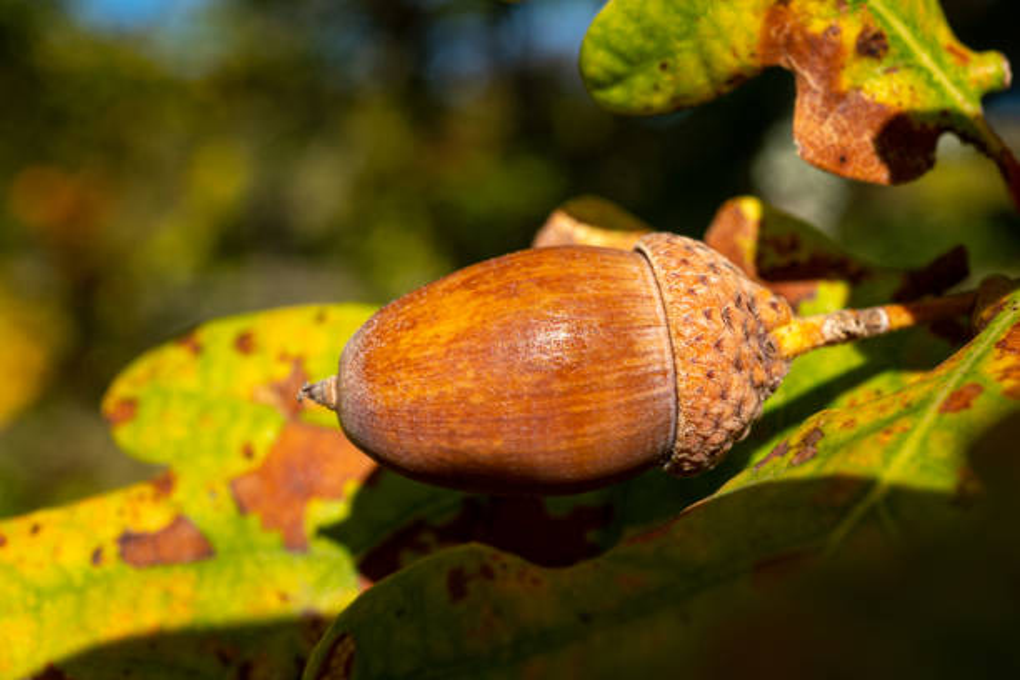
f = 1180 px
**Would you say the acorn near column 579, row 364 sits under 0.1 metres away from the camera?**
Yep

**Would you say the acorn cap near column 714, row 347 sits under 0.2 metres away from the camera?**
Yep

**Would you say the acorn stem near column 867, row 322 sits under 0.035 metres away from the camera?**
Nope

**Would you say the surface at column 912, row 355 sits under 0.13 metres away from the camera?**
Yep

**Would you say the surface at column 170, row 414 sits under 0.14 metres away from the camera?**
Yep

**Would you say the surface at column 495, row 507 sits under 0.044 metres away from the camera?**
Nope

